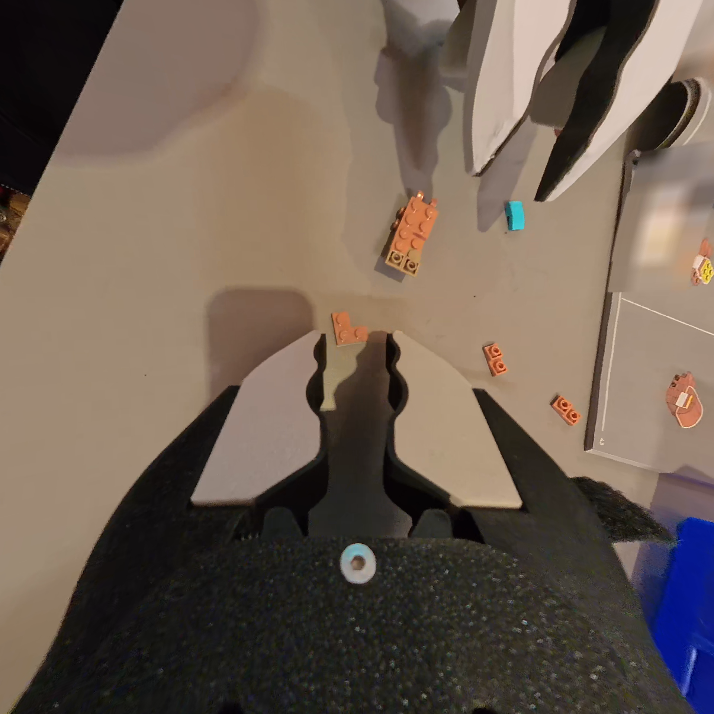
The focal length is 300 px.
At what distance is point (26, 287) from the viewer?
0.414 ft

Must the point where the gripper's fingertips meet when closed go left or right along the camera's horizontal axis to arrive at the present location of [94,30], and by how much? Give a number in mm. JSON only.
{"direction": "left", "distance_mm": 127}

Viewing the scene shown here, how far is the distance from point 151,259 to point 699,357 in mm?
321

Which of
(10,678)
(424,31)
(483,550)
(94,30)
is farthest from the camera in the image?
(424,31)

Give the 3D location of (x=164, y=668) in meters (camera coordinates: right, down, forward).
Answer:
(-0.025, 0.041, 0.039)

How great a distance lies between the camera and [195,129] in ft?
0.484

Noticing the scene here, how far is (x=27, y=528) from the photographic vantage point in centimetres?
11.7

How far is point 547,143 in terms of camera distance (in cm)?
18.9

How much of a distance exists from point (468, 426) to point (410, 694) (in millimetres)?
55

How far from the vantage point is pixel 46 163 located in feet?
0.458

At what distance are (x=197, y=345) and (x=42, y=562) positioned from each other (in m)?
0.101

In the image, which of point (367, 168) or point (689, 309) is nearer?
point (367, 168)

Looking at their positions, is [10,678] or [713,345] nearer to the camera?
[10,678]

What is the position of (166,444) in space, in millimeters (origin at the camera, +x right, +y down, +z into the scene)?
(-83, 38, 130)

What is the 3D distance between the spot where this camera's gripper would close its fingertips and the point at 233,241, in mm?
76

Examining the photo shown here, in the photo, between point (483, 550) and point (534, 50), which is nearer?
point (483, 550)

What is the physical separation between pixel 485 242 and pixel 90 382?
0.208m

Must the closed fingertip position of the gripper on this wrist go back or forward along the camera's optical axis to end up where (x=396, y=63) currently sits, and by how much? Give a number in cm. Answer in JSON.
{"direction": "forward", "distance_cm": 3.0}

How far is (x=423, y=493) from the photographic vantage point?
0.067 metres

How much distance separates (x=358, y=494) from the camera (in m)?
0.144

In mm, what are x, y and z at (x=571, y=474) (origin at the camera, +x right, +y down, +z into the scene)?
(120, 66, 167)

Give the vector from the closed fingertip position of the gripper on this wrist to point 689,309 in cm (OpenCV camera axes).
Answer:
(21.5, -2.1, 5.0)

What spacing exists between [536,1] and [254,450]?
152 millimetres

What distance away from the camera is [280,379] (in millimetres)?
97

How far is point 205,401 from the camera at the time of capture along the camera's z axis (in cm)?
13.5

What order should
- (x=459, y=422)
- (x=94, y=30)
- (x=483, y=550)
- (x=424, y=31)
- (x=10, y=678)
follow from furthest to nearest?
(x=424, y=31)
(x=94, y=30)
(x=10, y=678)
(x=459, y=422)
(x=483, y=550)

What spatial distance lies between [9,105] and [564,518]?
23.7 cm
